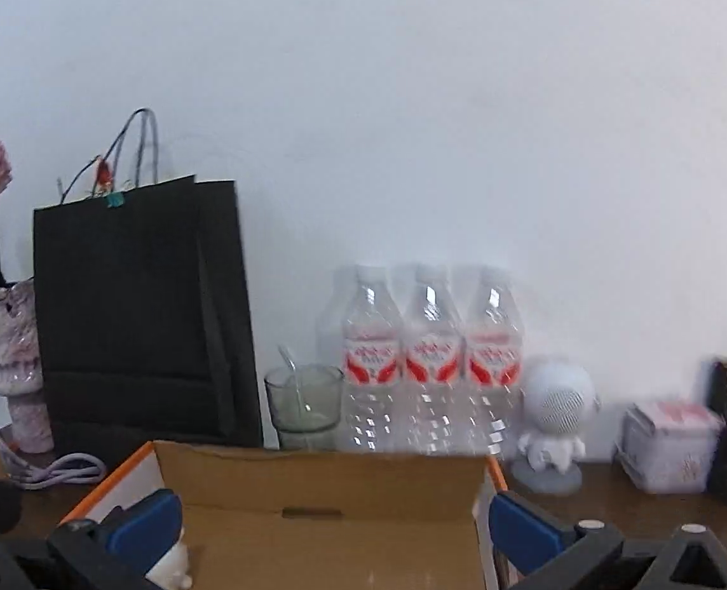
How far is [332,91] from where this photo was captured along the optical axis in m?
0.494

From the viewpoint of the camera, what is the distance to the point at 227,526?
0.391m

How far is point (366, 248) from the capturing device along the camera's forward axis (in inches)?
20.32

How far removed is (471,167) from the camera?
48.5 centimetres

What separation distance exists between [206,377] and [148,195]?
19.5cm

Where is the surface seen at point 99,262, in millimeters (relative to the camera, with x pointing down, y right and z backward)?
(-45, -282, -455)

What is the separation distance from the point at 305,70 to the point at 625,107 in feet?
1.170

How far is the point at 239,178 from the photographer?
0.525 metres

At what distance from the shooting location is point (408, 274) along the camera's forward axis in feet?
1.639

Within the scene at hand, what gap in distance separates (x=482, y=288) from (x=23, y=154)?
2.214 feet

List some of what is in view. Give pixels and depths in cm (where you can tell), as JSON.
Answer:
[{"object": "glass", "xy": [304, 401]}, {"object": "pale coiled cable", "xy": [59, 470]}, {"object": "brown table", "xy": [620, 496], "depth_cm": 41.9}]

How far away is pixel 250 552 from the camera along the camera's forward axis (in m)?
0.353

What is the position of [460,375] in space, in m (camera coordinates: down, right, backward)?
(0.079, 0.099, -0.470)

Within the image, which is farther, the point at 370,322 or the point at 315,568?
the point at 370,322

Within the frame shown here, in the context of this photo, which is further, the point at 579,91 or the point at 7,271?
the point at 7,271

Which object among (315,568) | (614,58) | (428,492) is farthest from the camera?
(614,58)

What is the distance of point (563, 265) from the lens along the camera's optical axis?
48.4cm

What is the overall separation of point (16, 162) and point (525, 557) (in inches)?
31.17
